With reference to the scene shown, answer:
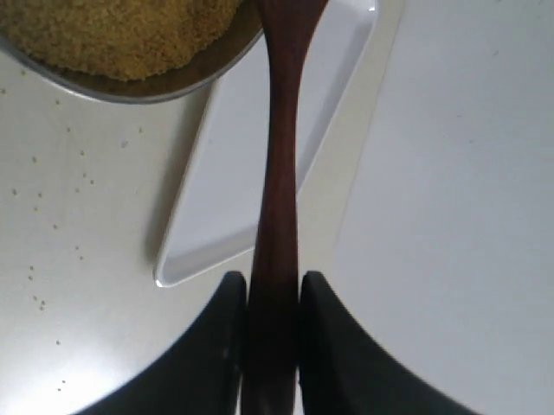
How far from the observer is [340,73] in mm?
403

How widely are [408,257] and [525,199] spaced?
199mm

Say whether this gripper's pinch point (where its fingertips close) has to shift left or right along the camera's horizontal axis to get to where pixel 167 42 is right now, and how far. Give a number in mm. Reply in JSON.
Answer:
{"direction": "left", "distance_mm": 39}

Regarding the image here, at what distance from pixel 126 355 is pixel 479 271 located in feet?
1.44

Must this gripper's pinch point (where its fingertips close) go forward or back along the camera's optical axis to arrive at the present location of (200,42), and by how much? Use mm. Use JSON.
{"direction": "forward", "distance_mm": 50}

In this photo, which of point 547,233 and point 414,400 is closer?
point 414,400

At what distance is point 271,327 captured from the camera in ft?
0.33

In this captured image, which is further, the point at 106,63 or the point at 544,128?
the point at 544,128

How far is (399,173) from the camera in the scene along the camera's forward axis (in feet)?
1.87

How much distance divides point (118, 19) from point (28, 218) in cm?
12.4

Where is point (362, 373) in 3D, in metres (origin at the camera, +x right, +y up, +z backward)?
(0.015, -0.031, -0.072)

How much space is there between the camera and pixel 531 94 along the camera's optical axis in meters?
0.41

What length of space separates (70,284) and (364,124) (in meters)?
0.40

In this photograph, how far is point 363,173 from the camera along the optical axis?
2.017 ft

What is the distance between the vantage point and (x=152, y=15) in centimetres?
14.6

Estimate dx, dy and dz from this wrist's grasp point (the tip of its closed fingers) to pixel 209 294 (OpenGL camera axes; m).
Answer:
(-0.065, -0.074, -0.310)

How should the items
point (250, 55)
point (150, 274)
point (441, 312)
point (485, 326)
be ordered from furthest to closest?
1. point (441, 312)
2. point (485, 326)
3. point (150, 274)
4. point (250, 55)

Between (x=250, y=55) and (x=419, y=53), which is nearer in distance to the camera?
(x=250, y=55)

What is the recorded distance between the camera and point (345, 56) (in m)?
0.40

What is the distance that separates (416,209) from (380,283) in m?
0.18

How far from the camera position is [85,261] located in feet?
0.85

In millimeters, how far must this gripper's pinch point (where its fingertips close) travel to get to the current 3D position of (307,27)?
78

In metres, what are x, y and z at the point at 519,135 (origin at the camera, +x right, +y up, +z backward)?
(0.251, 0.055, -0.442)

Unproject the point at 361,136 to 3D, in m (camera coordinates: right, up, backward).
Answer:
(0.113, 0.070, -0.561)

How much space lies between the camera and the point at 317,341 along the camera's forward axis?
8.6 centimetres

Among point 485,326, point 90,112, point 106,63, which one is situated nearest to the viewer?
point 106,63

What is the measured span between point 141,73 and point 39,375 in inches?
9.08
